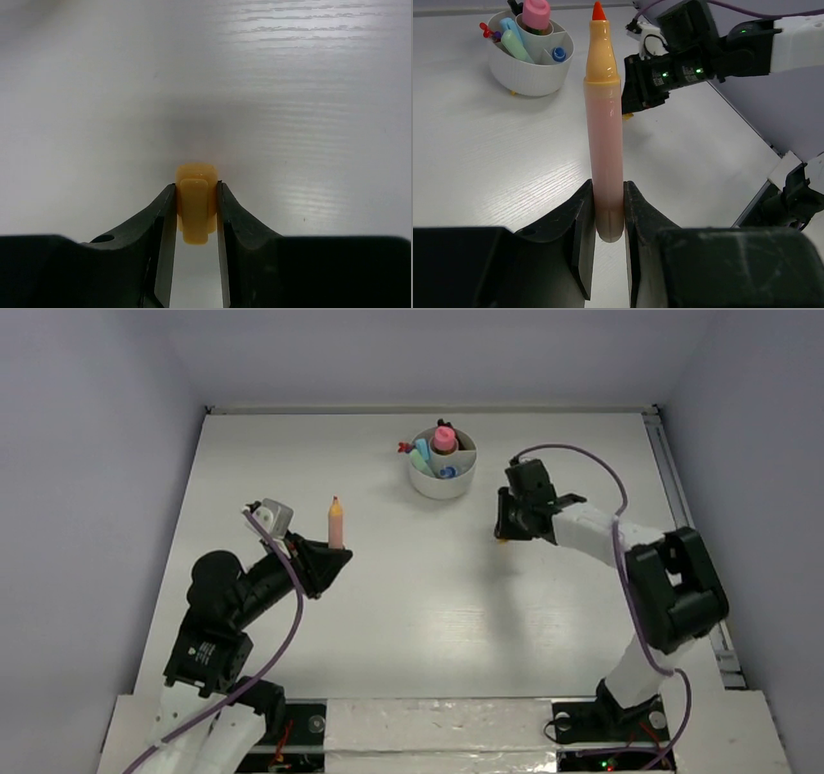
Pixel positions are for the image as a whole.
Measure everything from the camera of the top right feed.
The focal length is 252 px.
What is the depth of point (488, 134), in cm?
41.5
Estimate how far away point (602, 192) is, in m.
0.111
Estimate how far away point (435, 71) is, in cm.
43.8
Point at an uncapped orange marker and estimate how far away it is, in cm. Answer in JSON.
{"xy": [604, 127], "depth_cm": 9.8}
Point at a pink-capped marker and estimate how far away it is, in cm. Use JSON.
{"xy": [535, 13], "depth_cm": 39.2}
